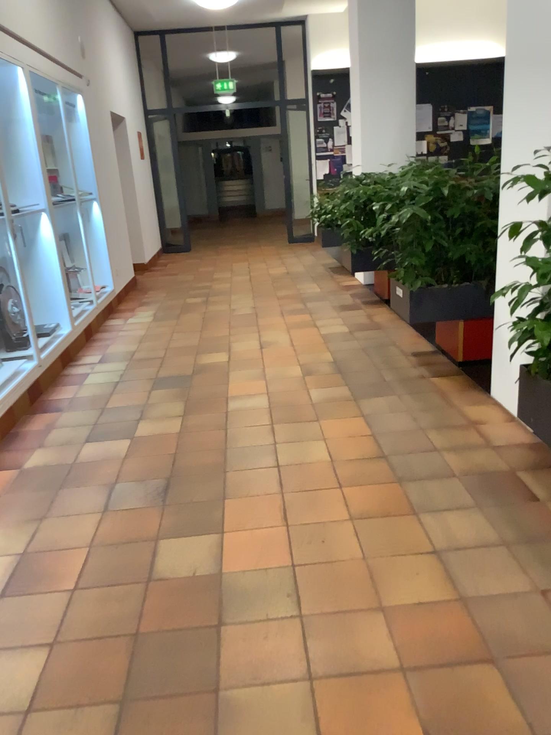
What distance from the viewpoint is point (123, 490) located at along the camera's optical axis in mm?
2686

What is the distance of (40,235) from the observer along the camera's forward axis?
13.5ft

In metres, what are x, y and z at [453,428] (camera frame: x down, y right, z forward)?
(0.35, 0.91, 3.07)

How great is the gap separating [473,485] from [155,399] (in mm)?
2008

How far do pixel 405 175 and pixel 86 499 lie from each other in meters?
2.71

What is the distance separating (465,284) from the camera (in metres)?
3.79

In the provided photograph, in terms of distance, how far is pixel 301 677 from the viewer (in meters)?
1.64

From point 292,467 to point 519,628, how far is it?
1.24m

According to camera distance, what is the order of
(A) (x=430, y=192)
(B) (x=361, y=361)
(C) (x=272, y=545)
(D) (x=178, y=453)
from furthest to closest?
(B) (x=361, y=361)
(A) (x=430, y=192)
(D) (x=178, y=453)
(C) (x=272, y=545)

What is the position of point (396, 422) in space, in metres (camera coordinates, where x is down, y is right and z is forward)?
(0.33, 0.64, 3.19)

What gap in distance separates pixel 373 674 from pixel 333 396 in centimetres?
207

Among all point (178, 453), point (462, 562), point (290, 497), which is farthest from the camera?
point (178, 453)

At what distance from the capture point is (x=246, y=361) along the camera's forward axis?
4309 mm

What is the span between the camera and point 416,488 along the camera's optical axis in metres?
2.54

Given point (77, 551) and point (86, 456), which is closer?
point (77, 551)

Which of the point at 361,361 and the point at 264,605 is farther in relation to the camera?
the point at 361,361

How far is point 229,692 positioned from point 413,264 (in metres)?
2.71

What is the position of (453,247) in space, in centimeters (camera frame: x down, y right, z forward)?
(-68, 108, 364)

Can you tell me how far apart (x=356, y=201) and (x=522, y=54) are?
1.55 m

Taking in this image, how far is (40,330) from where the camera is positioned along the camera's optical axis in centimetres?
416

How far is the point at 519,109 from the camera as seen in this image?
2.76 meters

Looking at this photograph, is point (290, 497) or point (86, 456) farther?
point (86, 456)

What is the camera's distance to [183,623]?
6.15ft
